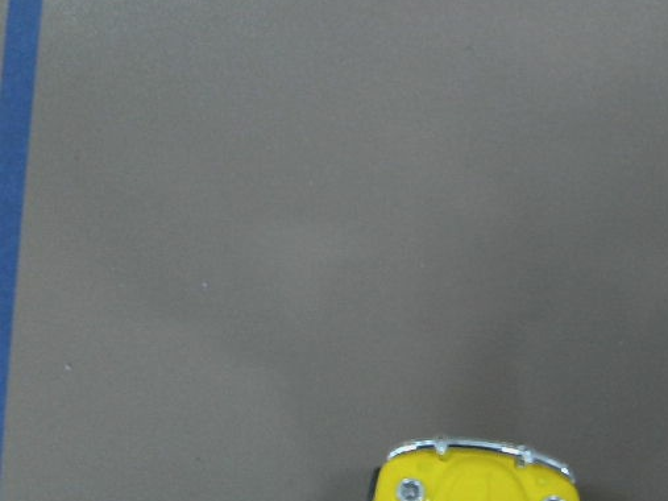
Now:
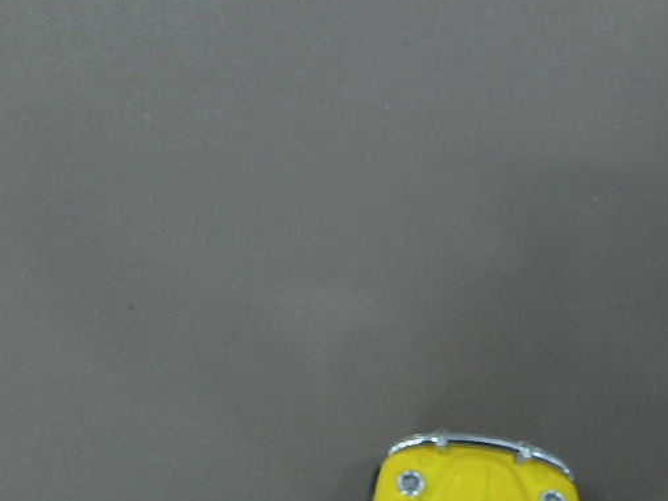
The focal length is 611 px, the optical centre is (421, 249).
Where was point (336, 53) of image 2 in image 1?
[373, 217]
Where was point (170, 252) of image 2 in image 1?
[230, 406]
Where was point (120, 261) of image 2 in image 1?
[187, 416]
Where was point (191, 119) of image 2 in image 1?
[244, 284]
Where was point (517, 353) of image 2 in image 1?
hidden
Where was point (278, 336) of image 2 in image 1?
[330, 479]
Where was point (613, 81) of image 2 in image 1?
[634, 228]
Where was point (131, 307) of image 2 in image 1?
[198, 458]
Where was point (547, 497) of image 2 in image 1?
moved
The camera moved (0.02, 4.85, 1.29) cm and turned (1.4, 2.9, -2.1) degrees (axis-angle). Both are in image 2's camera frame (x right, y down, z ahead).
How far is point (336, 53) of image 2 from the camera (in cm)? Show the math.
In image 1: (373, 217)
Lens distortion: small
With the camera's turn undone = (373, 217) rotated by (-1.4, -2.9, 2.1) degrees = (343, 230)
Shift in y = 230 - 53 = 177 px
Pixels from centre = 230 - 249 = -19 px
Depth = (focal length * move down - pixels from centre * move ahead) / shift = (611 * 4.85 - (-19) * 1.29) / 177 = (2963.35 - (-24.51)) / 177 = 2987.86 / 177 = 16.9 cm
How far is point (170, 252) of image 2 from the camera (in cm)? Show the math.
In image 1: (230, 406)
Lens distortion: small
With the camera's turn undone = (230, 406) rotated by (-1.4, -2.9, 2.1) degrees = (188, 417)
Shift in y = 417 - 252 = 165 px
Pixels from centre = 417 - 249 = 168 px
Depth = (focal length * move down - pixels from centre * move ahead) / shift = (611 * 4.85 - 168 * 1.29) / 165 = (2963.35 - 216.72) / 165 = 2746.63 / 165 = 16.6 cm
